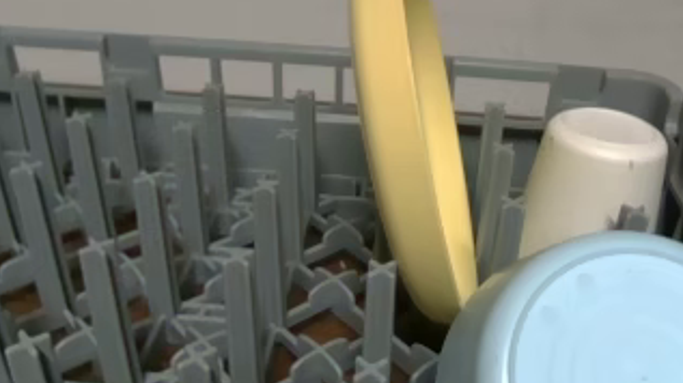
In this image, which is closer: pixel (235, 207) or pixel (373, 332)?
pixel (373, 332)

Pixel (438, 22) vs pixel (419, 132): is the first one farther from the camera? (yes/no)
yes

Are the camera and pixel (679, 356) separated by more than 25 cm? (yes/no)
no

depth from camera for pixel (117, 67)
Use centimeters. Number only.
46.2

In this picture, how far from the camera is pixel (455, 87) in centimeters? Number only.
45.6

